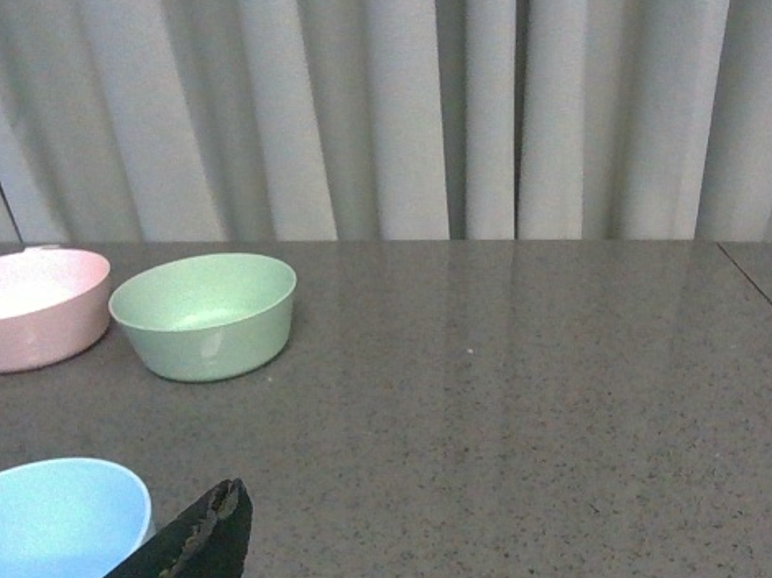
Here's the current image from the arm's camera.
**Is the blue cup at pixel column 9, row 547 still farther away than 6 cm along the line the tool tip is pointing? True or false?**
True

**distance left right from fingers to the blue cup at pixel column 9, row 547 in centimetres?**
Left by 16.2 cm

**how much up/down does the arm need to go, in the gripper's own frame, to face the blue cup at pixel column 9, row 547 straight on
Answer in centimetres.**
Down by 10.8 cm

